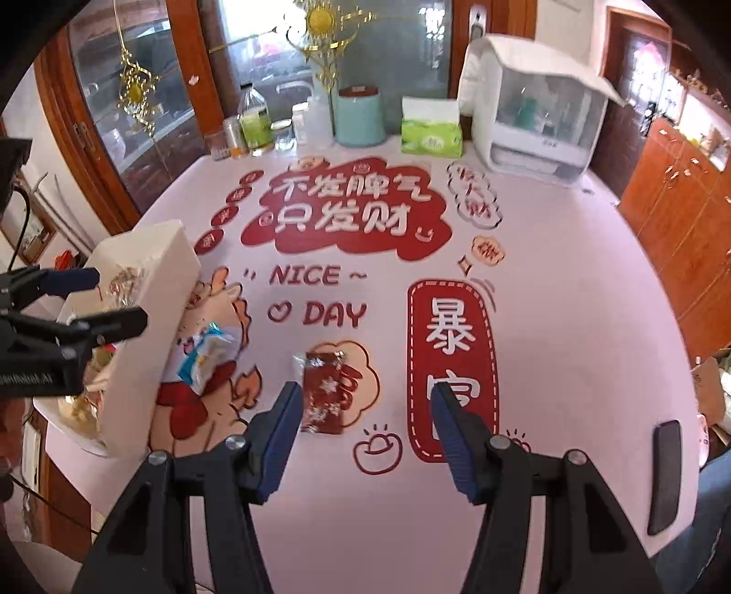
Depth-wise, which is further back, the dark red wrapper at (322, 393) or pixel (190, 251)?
pixel (190, 251)

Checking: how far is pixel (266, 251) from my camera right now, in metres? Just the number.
0.375

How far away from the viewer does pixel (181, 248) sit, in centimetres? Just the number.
30.1

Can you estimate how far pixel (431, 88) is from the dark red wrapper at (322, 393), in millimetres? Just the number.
691

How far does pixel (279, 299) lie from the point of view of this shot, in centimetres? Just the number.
32.8

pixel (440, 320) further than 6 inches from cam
yes

